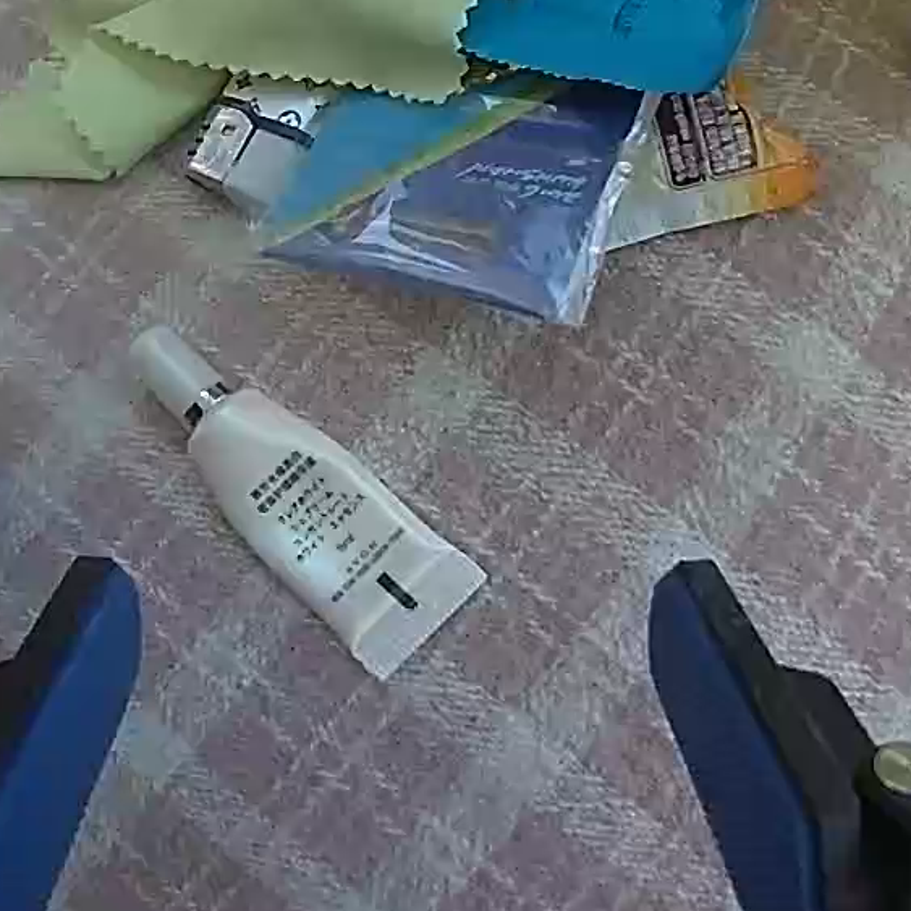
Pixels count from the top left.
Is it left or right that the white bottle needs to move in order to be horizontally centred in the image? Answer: right
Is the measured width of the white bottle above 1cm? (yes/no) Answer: Yes
